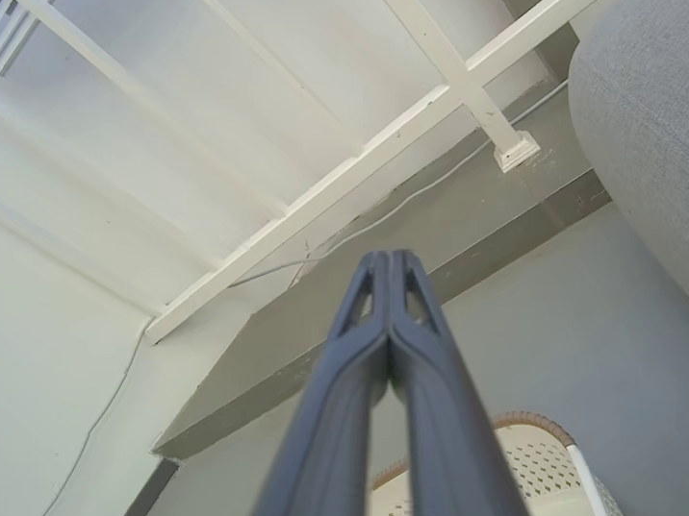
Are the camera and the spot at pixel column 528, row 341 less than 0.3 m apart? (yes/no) No.
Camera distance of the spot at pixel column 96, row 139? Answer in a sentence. The distance from the camera to the spot at pixel column 96, row 139 is 0.993 m.
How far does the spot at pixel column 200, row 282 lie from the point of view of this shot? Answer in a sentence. From the viewpoint of this photo, the spot at pixel column 200, row 282 is 0.980 m away.
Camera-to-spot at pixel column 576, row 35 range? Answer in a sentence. From where the picture was taken, the spot at pixel column 576, row 35 is about 0.817 m away.
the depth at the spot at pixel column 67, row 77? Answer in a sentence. From the viewpoint of this photo, the spot at pixel column 67, row 77 is 0.930 m away.
